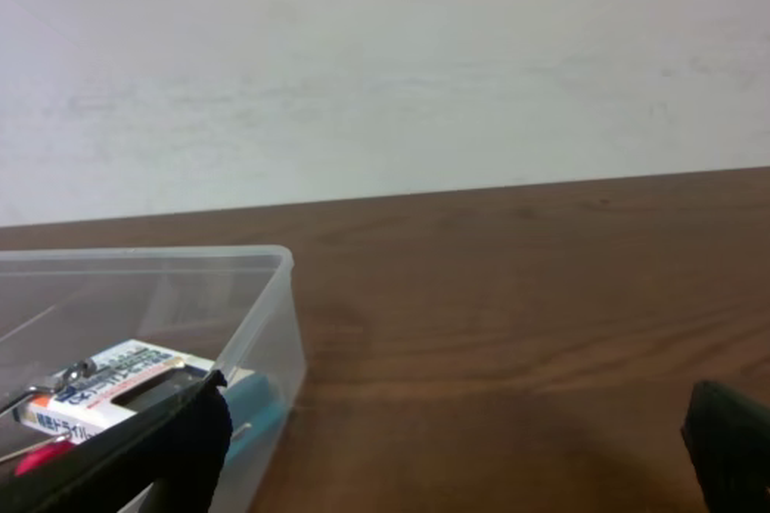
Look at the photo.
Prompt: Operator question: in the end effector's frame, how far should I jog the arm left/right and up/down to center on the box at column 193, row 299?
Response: 18.8 cm left; 10.6 cm down

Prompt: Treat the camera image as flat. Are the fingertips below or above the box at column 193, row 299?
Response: below

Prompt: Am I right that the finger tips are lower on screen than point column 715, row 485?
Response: no

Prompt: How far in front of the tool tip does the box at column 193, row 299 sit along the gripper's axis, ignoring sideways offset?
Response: 22.2 cm

